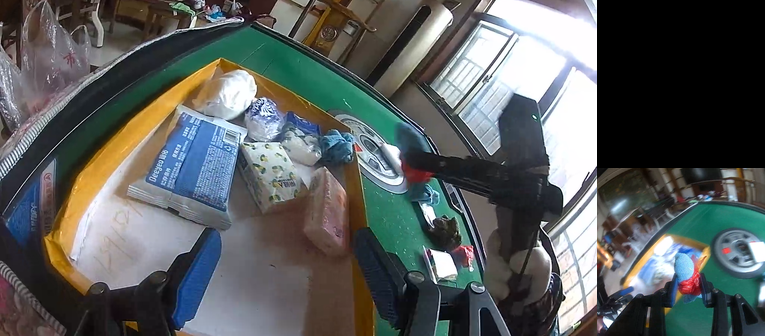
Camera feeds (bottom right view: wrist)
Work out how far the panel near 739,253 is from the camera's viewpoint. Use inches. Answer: About 7.7 in
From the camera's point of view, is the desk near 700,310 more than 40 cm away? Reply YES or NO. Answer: NO
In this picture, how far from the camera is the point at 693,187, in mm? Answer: About 1926 mm
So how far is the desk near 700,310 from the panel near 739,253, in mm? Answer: About 196 mm
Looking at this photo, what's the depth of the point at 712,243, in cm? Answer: About 26.4 cm
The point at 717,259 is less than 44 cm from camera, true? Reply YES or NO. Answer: YES
